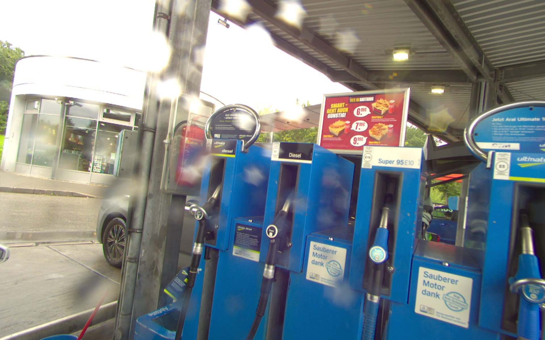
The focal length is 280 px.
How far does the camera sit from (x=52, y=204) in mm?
7784

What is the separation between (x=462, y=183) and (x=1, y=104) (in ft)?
140

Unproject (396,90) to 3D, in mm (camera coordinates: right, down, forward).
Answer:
(574, -393, 1306)

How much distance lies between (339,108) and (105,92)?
14331mm

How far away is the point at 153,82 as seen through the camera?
2.01 m

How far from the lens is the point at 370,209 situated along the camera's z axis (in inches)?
88.0

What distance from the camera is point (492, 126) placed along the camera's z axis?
282 inches

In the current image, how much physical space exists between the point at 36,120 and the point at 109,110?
153 inches

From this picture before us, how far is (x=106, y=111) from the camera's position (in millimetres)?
14655

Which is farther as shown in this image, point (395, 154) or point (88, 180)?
point (88, 180)

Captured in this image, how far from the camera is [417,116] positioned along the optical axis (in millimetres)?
1265

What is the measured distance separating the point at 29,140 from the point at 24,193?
7543 millimetres

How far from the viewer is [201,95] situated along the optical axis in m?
1.95

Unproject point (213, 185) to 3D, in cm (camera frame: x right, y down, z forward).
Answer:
(-43, 5, 197)

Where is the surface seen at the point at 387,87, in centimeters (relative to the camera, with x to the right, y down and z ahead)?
(53, -40, 130)

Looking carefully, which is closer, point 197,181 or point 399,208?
point 197,181

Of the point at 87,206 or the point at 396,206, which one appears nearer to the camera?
the point at 396,206

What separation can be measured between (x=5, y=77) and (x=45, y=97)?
29.1 m

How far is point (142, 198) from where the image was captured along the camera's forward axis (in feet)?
12.1

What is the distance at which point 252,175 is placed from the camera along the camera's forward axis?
58.1 inches

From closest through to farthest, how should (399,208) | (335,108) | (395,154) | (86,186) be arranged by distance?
(395,154) → (335,108) → (399,208) → (86,186)

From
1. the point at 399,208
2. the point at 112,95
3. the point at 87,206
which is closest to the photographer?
the point at 399,208

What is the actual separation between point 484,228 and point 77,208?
9069mm
